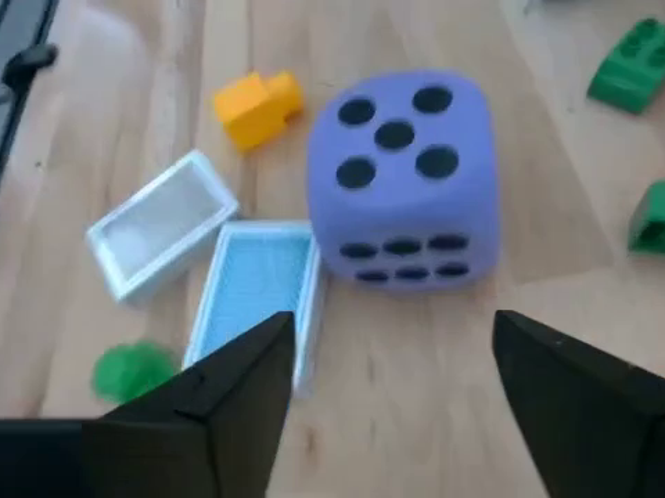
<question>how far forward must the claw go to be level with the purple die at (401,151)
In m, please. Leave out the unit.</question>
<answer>0.086</answer>
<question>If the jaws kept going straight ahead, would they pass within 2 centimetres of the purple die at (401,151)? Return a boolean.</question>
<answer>False</answer>
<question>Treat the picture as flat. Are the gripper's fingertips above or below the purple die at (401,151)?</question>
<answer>Below</answer>
